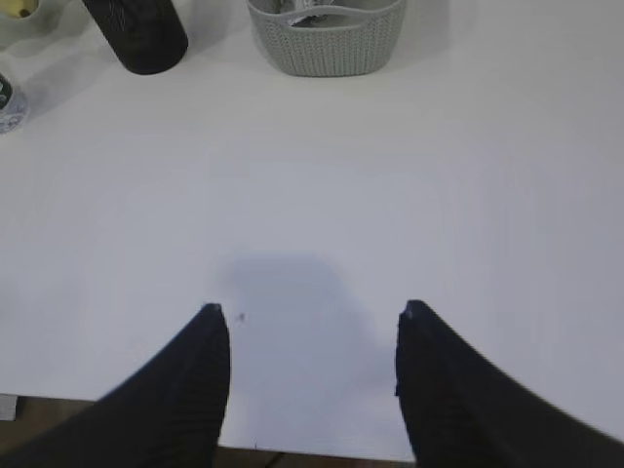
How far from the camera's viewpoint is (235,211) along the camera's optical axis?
0.441 metres

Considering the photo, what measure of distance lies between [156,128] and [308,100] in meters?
0.159

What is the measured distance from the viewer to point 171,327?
15.73 inches

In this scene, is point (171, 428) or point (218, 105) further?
point (218, 105)

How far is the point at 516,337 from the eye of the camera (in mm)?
368

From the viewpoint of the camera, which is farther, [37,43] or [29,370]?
[37,43]

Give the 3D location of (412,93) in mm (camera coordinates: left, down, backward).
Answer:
(-99, -123, -480)

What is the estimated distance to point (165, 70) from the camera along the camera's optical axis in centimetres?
52.6

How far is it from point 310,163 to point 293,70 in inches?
4.20

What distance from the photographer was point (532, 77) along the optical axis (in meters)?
0.473

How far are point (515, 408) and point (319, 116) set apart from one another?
427mm

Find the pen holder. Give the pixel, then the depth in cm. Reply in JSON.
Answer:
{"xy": [137, 33], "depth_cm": 48.0}

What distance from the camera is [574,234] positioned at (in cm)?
40.0

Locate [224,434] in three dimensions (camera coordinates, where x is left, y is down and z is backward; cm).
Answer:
(6.7, 16.3, -35.9)

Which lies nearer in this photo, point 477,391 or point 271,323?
point 477,391

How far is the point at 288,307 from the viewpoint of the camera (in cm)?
39.7

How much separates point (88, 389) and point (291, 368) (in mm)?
163

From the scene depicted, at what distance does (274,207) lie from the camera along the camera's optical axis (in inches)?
17.29
